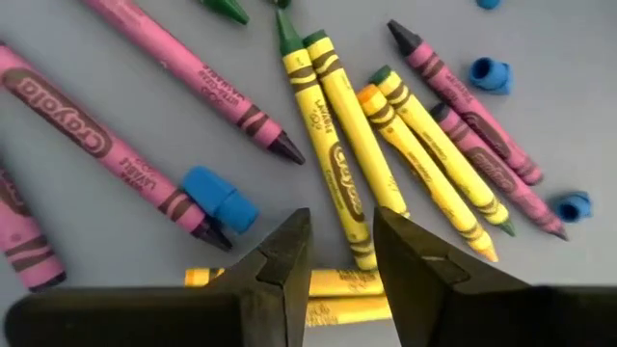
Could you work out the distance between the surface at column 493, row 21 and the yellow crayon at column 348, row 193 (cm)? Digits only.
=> 9.3
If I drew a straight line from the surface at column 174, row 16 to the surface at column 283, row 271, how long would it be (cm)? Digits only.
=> 7.9
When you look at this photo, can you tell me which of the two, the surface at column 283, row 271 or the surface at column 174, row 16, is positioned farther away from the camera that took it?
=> surface at column 174, row 16
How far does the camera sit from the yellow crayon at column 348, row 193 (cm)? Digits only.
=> 10.5
